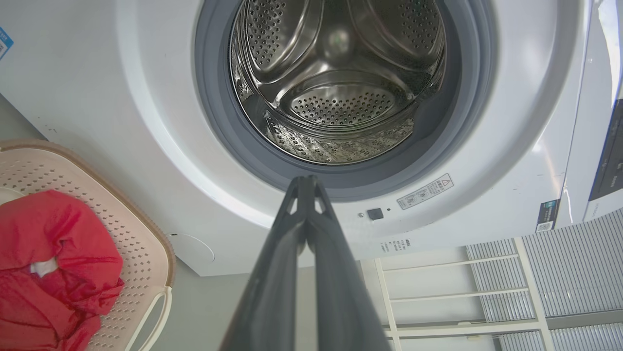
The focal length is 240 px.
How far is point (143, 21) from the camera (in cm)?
26.0
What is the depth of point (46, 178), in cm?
31.9
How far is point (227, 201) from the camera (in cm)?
40.0
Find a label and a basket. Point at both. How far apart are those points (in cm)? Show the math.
Label: at (442, 184), depth ≈ 33.8 cm
Basket: at (48, 171), depth ≈ 31.0 cm
Difference in the image plane ≈ 54.7 cm
Depth difference = 33.8 − 31.0 = 2.8 cm
Straight-line distance = √(difference in the image plane² + depth difference²) = √(54.7² + 2.8²) = 54.8 cm
